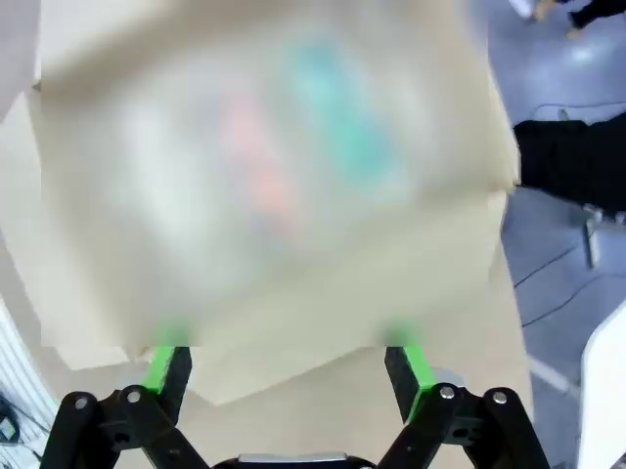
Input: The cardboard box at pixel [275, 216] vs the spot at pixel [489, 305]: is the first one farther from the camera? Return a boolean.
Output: False
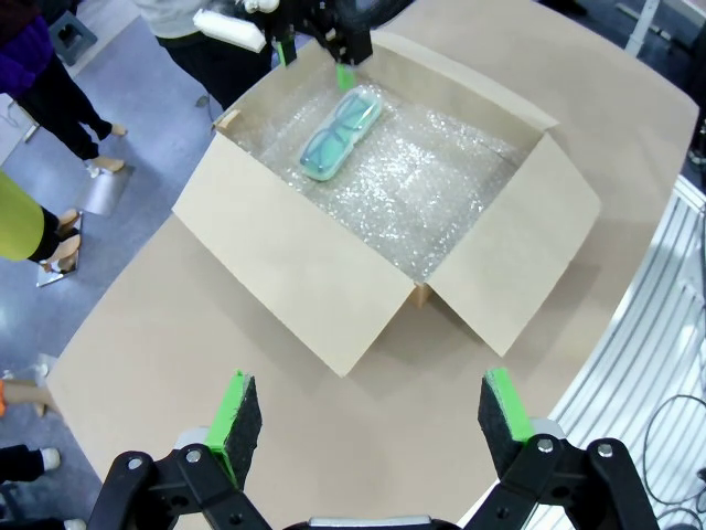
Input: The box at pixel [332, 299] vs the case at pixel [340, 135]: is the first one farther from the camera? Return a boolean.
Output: False
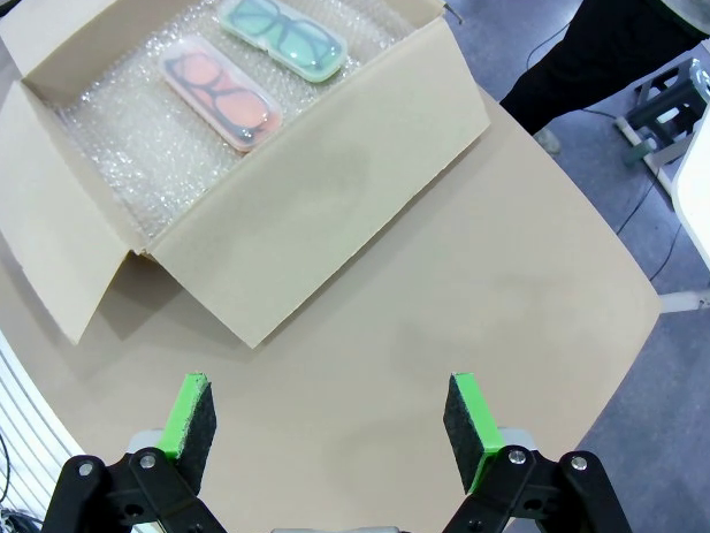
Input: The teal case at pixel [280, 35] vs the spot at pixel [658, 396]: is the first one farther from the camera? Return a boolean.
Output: False
